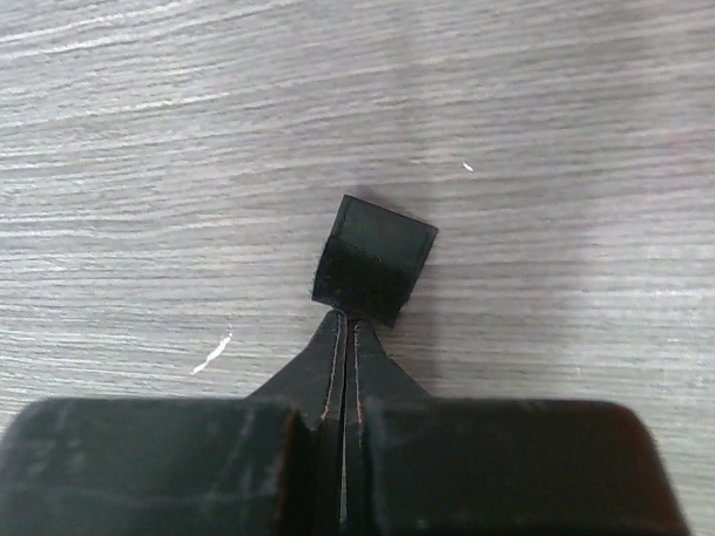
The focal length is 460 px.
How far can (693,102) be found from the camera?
0.114 m

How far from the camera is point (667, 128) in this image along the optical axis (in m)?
0.117

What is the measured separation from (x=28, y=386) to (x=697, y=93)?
268 mm

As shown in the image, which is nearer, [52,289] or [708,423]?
[708,423]

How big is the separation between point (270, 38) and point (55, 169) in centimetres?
10.2

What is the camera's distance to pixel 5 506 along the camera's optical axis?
0.098 feet

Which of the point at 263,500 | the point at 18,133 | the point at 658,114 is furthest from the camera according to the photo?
the point at 18,133

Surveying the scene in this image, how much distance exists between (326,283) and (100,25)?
121 mm

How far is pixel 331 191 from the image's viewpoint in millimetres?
146

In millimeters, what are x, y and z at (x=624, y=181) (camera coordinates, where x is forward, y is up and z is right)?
(122, 23, 71)

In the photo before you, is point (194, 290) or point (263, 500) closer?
point (263, 500)

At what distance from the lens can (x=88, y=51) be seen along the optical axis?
162 millimetres

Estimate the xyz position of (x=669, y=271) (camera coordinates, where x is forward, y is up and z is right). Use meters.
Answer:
(0.123, -0.001, 0.084)

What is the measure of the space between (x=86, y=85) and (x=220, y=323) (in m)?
0.099

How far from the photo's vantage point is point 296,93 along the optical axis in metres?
0.143

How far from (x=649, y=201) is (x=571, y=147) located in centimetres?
2.5

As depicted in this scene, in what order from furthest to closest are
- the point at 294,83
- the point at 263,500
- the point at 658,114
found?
the point at 294,83
the point at 658,114
the point at 263,500

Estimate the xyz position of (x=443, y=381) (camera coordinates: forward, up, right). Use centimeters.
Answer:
(14.8, -3.7, 2.8)

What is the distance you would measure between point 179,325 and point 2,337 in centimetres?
9.6

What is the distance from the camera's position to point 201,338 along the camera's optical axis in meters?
0.172

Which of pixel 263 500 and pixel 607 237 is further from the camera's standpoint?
pixel 607 237

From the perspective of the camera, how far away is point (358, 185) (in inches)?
5.64

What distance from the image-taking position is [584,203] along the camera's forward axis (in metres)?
0.126
